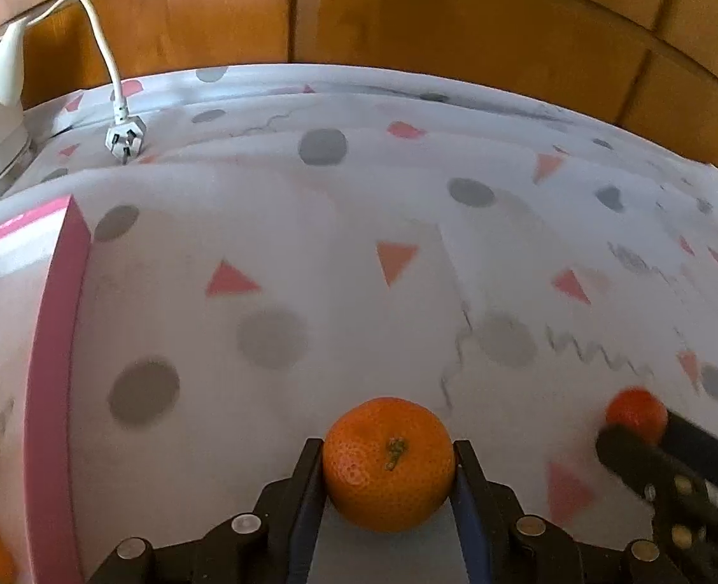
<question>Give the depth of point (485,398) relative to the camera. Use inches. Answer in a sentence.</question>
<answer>Its depth is about 5.7 inches.</answer>
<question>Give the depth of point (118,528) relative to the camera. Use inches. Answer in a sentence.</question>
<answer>Its depth is about 3.7 inches.</answer>
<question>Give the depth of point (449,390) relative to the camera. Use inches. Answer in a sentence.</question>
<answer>Its depth is about 5.8 inches.</answer>
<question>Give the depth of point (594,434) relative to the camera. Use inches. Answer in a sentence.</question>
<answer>Its depth is about 5.4 inches.</answer>
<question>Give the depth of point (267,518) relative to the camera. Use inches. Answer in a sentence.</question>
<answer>Its depth is about 2.9 inches.</answer>
